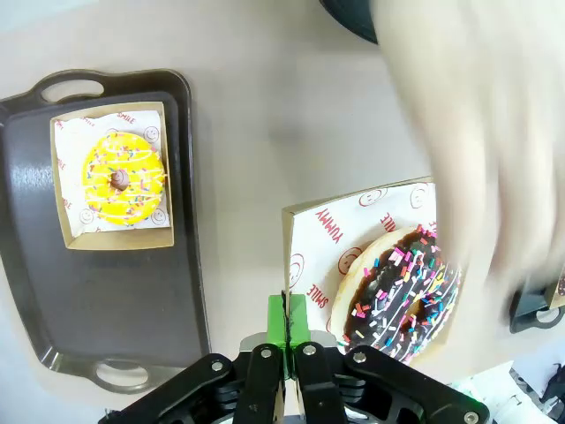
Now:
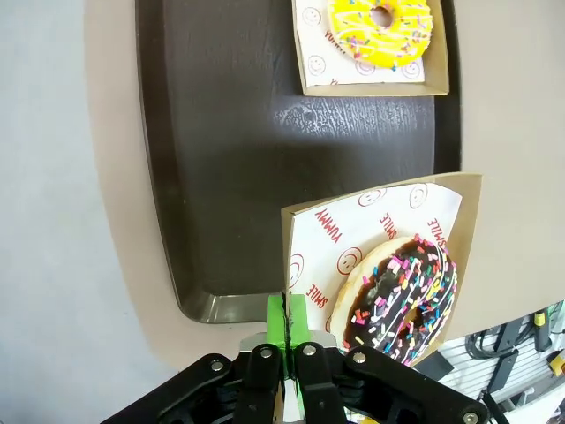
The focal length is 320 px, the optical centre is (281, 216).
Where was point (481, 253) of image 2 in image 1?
hidden
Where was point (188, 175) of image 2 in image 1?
[31, 279]
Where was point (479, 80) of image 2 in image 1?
[240, 214]
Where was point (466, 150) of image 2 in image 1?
[227, 277]
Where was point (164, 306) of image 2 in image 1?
[35, 356]
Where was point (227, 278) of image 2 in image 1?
[64, 346]
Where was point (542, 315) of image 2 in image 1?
hidden
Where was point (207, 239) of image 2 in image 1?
[48, 320]
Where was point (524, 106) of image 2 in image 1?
hidden
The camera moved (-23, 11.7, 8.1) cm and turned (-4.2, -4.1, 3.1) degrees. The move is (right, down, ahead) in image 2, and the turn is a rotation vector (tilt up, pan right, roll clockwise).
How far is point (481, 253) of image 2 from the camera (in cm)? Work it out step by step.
Match in image 1: hidden, so can't triangulate
Estimated depth ≈ 33.9 cm
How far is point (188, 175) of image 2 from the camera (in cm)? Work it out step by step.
Match in image 1: (31, 279)
Lens distortion: too large to triangulate
Estimated depth ≈ 29.1 cm
